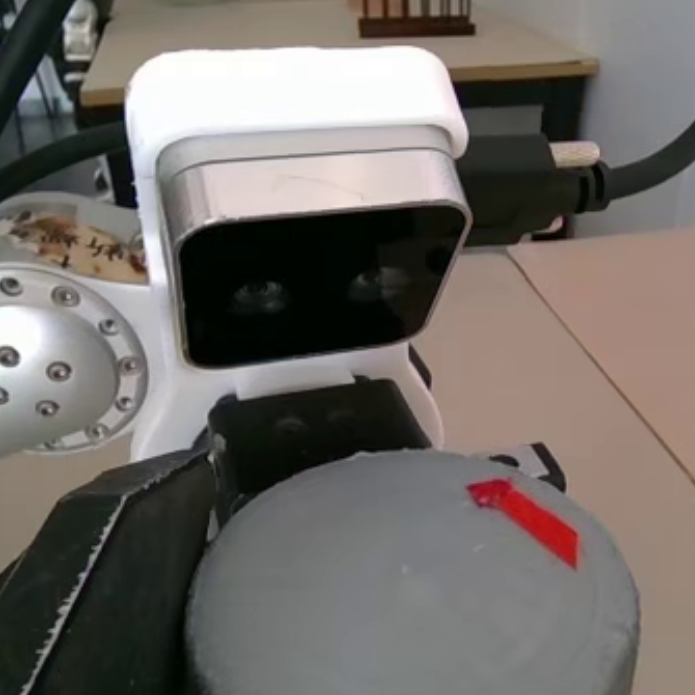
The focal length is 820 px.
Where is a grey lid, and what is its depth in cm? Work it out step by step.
Location: (407, 619)
Edges: (185, 621), (632, 690)
Size in the image = √((632 - 185)² + (690 - 621)²) = 452 px
True size ≈ 4.5 cm
Distance = focal length · true size / size in the image = 820 · 4.5 / 452 = 8.2 cm
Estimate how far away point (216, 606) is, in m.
0.086
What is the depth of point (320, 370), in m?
0.150
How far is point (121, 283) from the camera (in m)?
0.197
